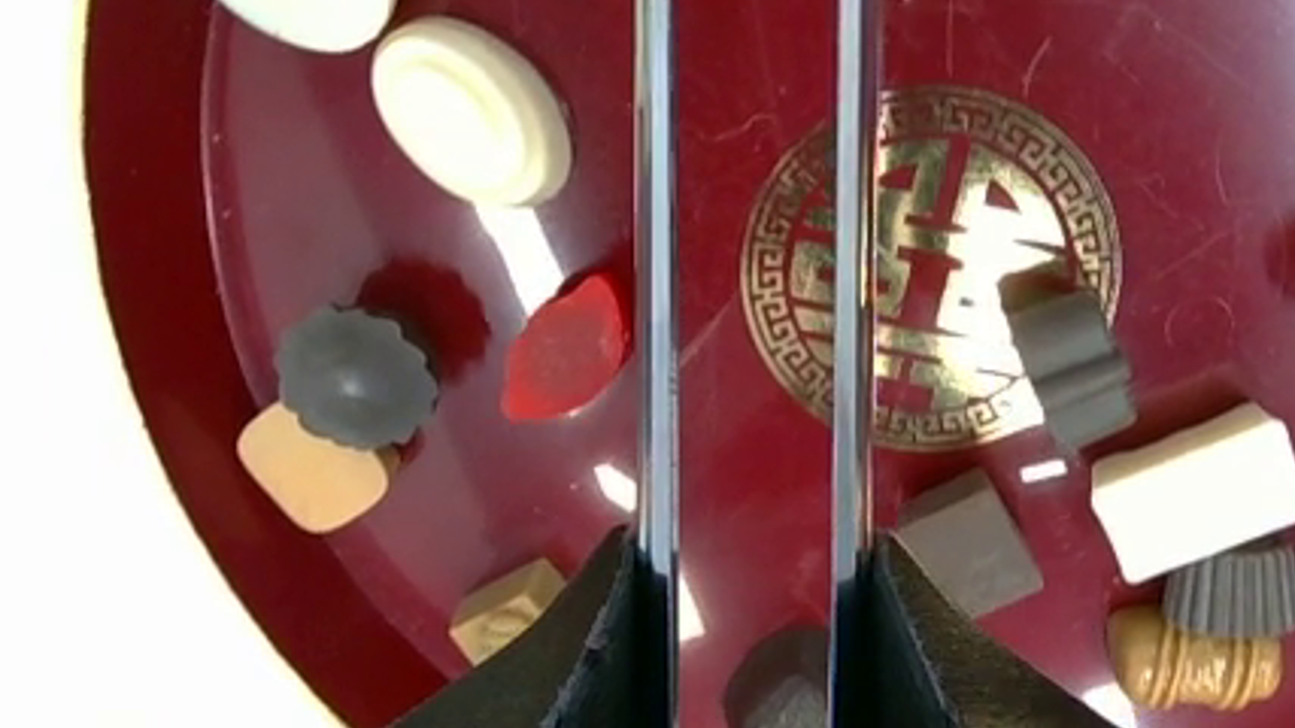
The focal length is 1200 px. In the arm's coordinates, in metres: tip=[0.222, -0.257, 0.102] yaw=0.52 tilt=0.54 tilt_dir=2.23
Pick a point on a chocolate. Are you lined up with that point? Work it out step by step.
Chocolate: pixel (1199, 495)
Going straight down, the gripper lands at: (793, 366)
Offset right in the image: about 0.075 m
Offset up in the image: about -0.018 m
Image right, in the arm's axes = (cos(yaw), sin(yaw)) = (cos(0.52), sin(0.52)) = (0.868, 0.497)
Image up, in the arm's axes = (-sin(yaw), cos(yaw)) = (-0.497, 0.868)
Move = offset right * image right + offset up * image up = 0.075 * (0.868, 0.497) + (-0.018) * (-0.497, 0.868) = (0.074, 0.022) m
New position = tip + move = (0.222, -0.257) + (0.074, 0.022) = (0.296, -0.235) m
Length of the move = sqrt(0.074^2 + 0.022^2) = 0.077 m
Lined up (within 0.02 m)? 0.077 >= 0.02, so no
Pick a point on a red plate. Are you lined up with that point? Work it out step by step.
Red plate: pixel (1141, 56)
Going straight down, the gripper lands at: (793, 366)
Offset right in the image: about 0.059 m
Offset up in the image: about 0.058 m
Image right, in the arm's axes = (cos(yaw), sin(yaw)) = (cos(0.52), sin(0.52)) = (0.868, 0.497)
Image up, in the arm's axes = (-sin(yaw), cos(yaw)) = (-0.497, 0.868)
Move = offset right * image right + offset up * image up = 0.059 * (0.868, 0.497) + 0.058 * (-0.497, 0.868) = (0.022, 0.080) m
New position = tip + move = (0.222, -0.257) + (0.022, 0.080) = (0.244, -0.177) m
Length of the move = sqrt(0.022^2 + 0.080^2) = 0.083 m
Lined up (within 0.02 m)? 0.083 >= 0.02, so no
